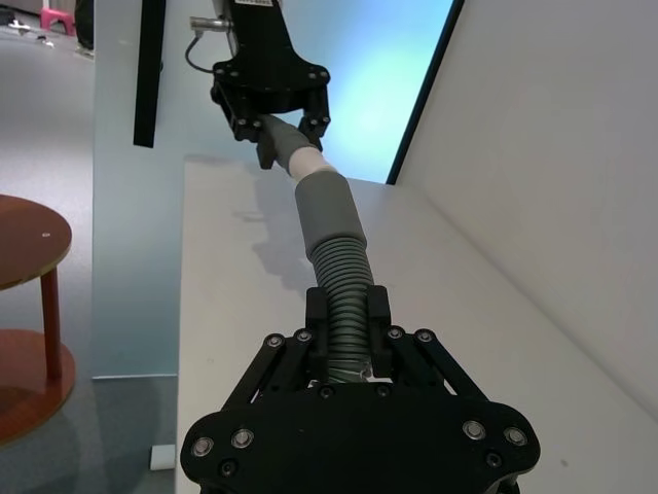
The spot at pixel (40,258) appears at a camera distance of 818 mm.
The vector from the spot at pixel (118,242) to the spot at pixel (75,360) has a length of 485 mm.
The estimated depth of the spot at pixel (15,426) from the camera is 928 mm.
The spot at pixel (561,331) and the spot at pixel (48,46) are 4929 mm apart.
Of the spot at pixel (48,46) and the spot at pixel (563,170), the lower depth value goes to the spot at pixel (563,170).
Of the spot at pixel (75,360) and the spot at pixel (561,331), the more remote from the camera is the spot at pixel (75,360).
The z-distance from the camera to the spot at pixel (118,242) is 905 mm.
